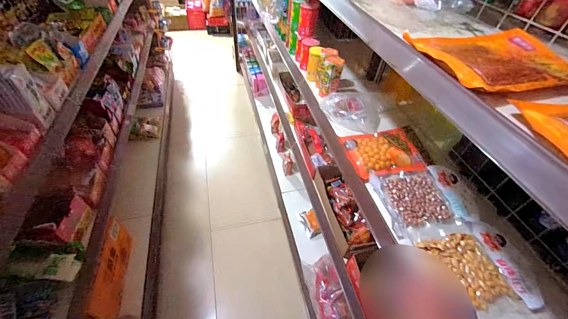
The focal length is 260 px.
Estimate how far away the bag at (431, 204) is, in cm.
62.4
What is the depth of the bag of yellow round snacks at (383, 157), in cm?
72.5
